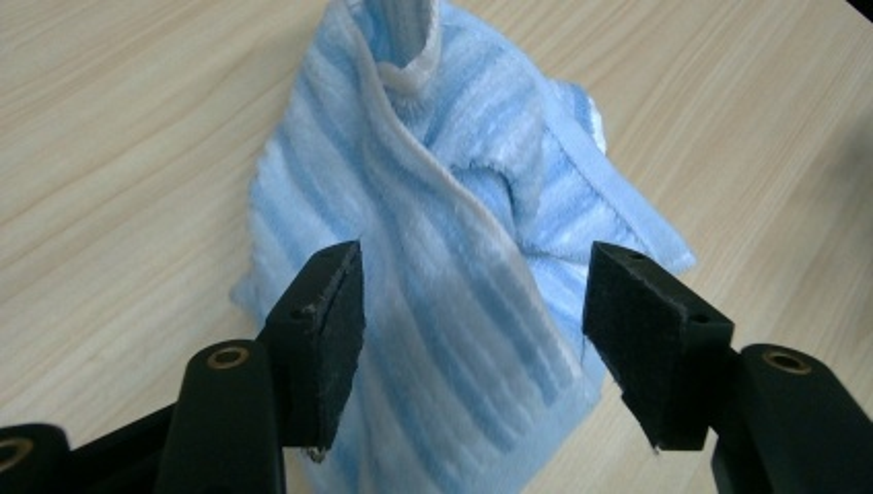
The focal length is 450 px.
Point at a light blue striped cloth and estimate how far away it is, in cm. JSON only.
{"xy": [435, 159], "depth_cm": 12.9}
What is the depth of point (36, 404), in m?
0.150
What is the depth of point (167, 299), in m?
0.166
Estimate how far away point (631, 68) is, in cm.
24.2
